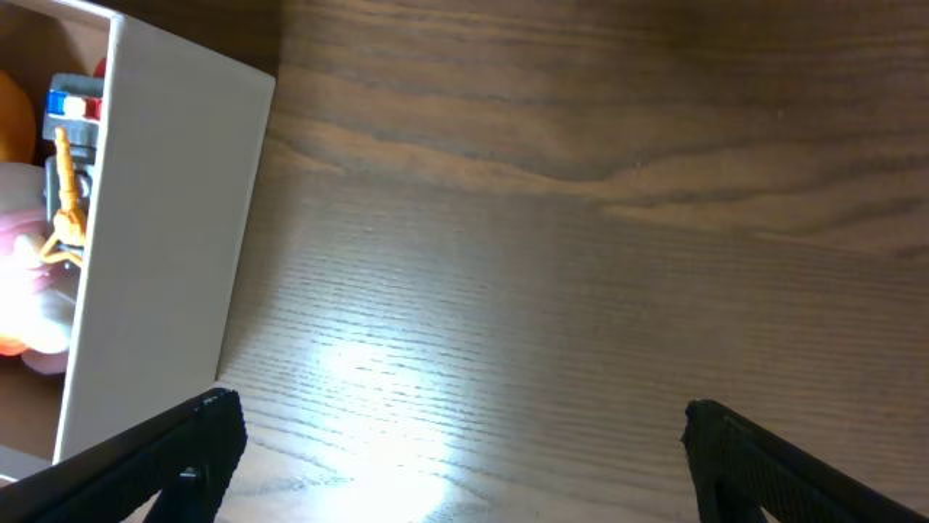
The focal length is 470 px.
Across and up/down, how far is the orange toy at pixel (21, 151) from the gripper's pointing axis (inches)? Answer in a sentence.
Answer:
Move the gripper 9.2 inches to the left and 0.8 inches up.
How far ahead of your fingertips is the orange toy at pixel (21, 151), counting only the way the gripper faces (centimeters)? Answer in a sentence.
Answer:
The approach depth from the fingertips to the orange toy at pixel (21, 151) is about 17.5 centimeters.
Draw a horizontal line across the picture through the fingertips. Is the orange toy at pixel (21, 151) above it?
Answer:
Yes.
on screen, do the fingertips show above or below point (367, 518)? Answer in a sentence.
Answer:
The fingertips appear above point (367, 518) in the picture.
